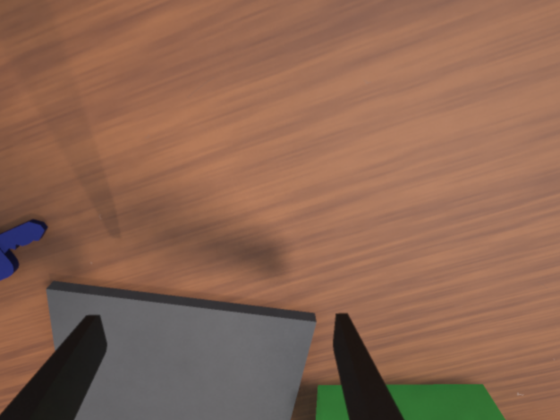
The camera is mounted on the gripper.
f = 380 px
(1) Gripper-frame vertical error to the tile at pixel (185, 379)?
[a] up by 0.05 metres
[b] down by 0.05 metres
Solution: b
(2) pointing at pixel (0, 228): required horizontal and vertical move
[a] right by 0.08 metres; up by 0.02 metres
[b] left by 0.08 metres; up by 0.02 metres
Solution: b
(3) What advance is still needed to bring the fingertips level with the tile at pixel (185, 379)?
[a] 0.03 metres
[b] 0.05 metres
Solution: a
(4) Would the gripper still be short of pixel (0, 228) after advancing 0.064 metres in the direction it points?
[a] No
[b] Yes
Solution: a
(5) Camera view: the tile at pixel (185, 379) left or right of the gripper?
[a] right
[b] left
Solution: b
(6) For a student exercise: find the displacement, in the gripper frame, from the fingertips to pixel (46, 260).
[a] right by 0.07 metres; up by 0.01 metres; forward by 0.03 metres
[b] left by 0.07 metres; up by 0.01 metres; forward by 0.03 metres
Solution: b
